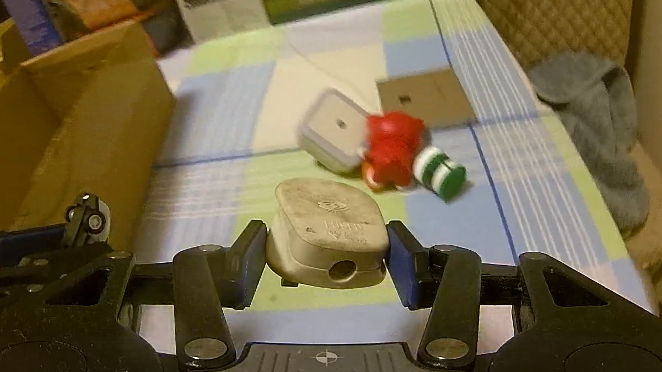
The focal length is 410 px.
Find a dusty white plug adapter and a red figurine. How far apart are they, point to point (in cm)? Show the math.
Dusty white plug adapter: at (328, 236), depth ≈ 12.4 cm
Red figurine: at (396, 134), depth ≈ 34.8 cm
Difference across the image ≈ 6.6 cm
Depth difference = 34.8 - 12.4 = 22.4 cm
Distance = √(difference across the image² + depth difference²) = √(6.6² + 22.4²) = 23.4 cm
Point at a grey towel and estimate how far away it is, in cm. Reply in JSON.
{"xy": [588, 89], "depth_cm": 66.9}
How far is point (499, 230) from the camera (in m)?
0.29
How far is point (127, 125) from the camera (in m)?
0.39
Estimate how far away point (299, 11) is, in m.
0.62
